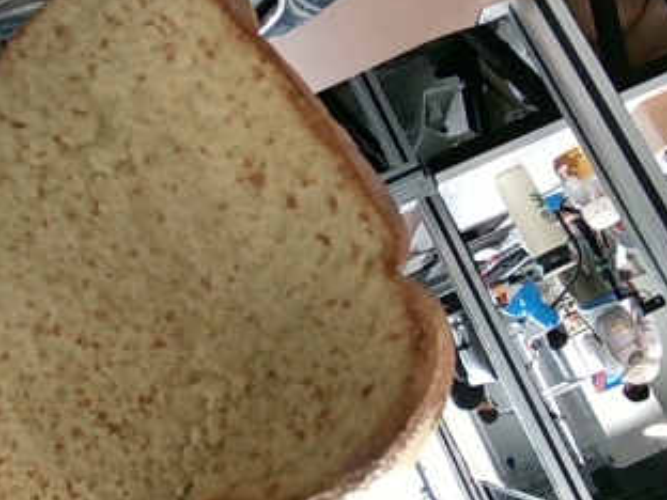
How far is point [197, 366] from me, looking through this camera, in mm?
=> Approximately 162 mm.
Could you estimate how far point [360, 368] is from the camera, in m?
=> 0.153 m from the camera.
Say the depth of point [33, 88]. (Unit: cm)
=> It's roughly 18.7 cm from the lens.
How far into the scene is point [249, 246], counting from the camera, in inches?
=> Its depth is about 6.5 in.
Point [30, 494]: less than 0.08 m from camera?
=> no
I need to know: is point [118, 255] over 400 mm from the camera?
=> no
